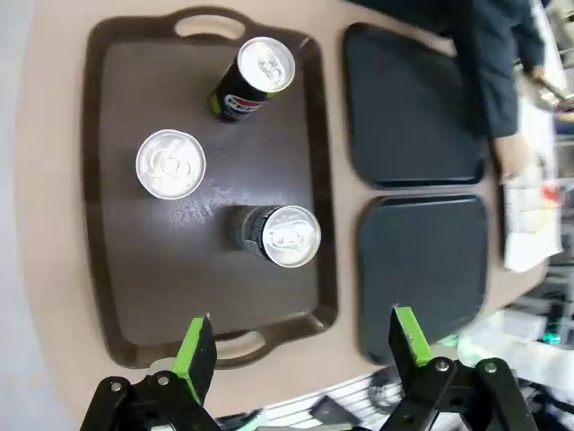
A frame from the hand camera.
Q: Which one is closer to the lens, the point at (357, 282) or the grey can near (170, 164), in this image? Tell me briefly.
A: The grey can near (170, 164), I think.
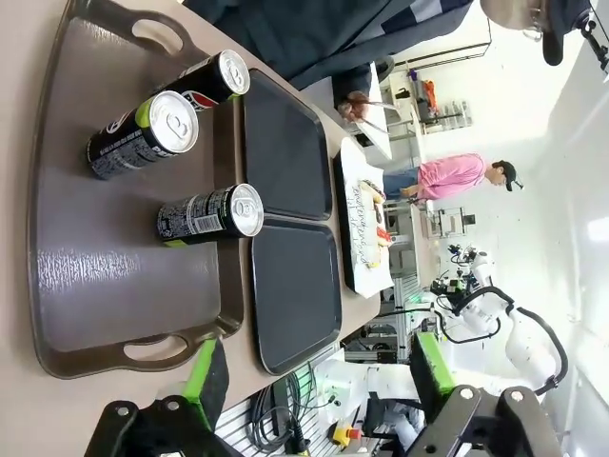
Q: Which one is closer to the lens, the point at (578, 268) or the brown handled tray near (77, 287), in this image? Tell me briefly.
A: The brown handled tray near (77, 287), I think.
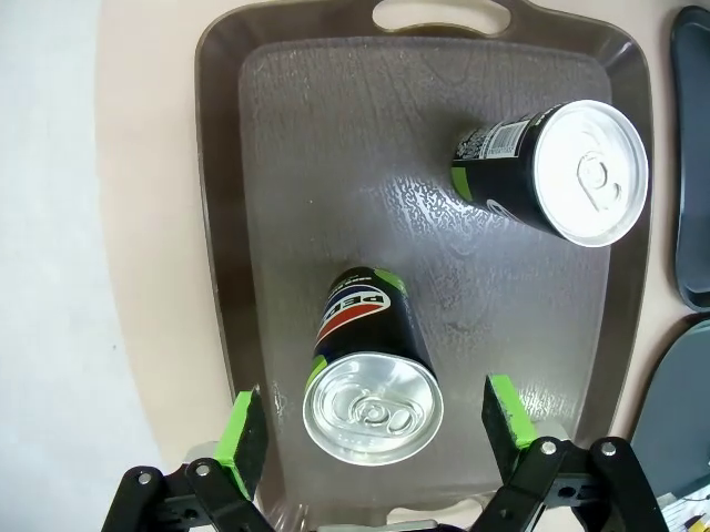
Q: Which one is closer to the lens, the point at (208, 165) or the slim Pepsi can near (371, 331), in this image? Tell me briefly.
A: The slim Pepsi can near (371, 331), I think.
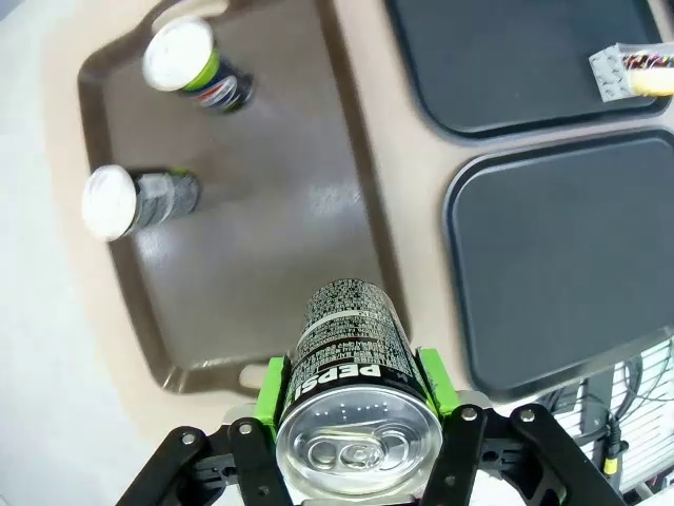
Q: Which one is closer to the lens, the black Pepsi can near (353, 369) or the point at (303, 224), in this image? Tell me briefly.
A: The black Pepsi can near (353, 369), I think.
